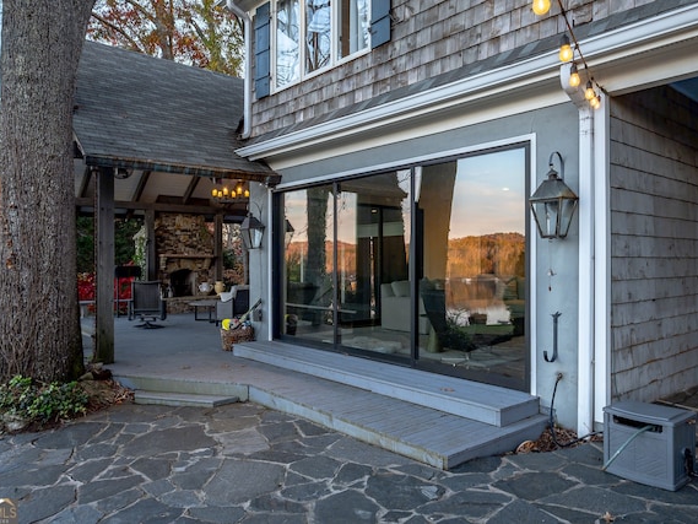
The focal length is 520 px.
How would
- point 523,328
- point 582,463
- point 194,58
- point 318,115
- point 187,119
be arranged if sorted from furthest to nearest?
point 194,58
point 187,119
point 318,115
point 523,328
point 582,463

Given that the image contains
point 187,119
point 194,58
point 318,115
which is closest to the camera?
point 318,115

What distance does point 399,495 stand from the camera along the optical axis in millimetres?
2995

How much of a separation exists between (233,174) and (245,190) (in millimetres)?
3366

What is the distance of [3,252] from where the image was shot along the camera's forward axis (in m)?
4.72

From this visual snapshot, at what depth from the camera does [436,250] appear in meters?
5.01

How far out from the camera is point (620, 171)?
3960mm

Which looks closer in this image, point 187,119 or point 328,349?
point 328,349

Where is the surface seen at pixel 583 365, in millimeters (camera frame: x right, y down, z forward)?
(1695, 746, 3830)

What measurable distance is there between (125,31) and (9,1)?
1240 centimetres

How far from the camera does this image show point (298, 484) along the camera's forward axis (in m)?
3.16

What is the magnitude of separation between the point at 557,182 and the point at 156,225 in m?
9.54

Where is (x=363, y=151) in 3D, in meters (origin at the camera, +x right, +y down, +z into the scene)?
(0.16, -1.19, 5.64)

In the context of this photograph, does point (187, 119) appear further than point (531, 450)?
Yes

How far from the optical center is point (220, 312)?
9096 millimetres

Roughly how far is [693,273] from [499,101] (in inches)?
100

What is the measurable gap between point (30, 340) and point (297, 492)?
321 centimetres

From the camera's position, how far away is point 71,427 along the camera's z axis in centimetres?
433

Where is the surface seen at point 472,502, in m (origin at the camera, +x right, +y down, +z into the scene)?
(0.68, 1.33, 2.90)

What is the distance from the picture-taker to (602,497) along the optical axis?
116 inches

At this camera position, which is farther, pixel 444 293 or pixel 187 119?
pixel 187 119

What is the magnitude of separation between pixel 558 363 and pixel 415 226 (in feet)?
6.19

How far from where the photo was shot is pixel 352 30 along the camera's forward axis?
18.6 ft
